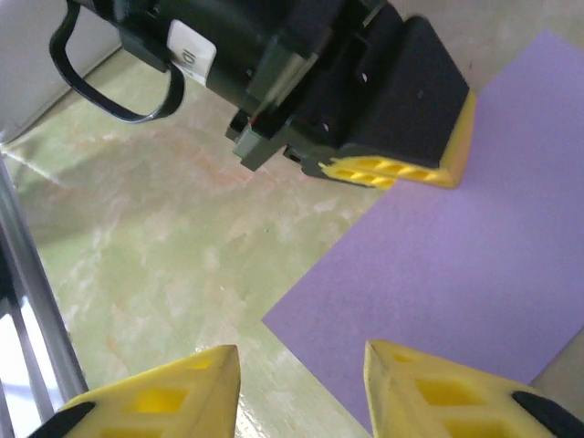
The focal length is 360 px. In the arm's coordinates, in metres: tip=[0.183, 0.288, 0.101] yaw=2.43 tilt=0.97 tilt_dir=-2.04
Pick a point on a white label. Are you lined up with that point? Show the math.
White label: pixel (190, 55)
Going straight down, the gripper lands at: (364, 379)
Offset right in the picture ≈ -0.026 m
Offset up in the picture ≈ 0.095 m
Picture right, in the arm's axes = (cos(yaw), sin(yaw)) = (cos(2.43), sin(2.43)) = (-0.757, 0.653)
Picture up, in the arm's axes = (-sin(yaw), cos(yaw)) = (-0.653, -0.757)
Move = offset right × picture right + offset up × picture up = -0.026 × (-0.757, 0.653) + 0.095 × (-0.653, -0.757) = (-0.042, -0.089) m
Target = tip + move = (0.183, 0.288) + (-0.042, -0.089) = (0.141, 0.199) m
Distance to move = √((-0.042)² + (-0.089)²) = 0.098 m
Lined up (within 0.02 m)? 0.098 ≥ 0.02, so no
